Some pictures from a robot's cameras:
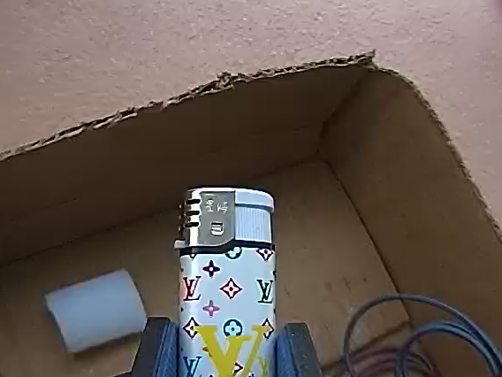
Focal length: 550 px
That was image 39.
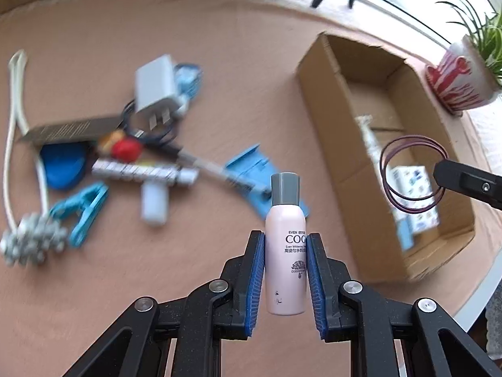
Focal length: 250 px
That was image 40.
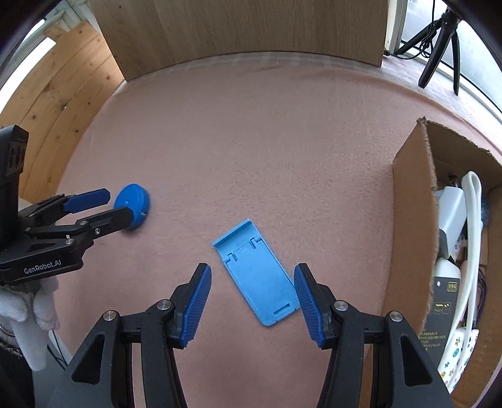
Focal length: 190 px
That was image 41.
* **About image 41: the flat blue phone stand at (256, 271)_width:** 3.7 centimeters
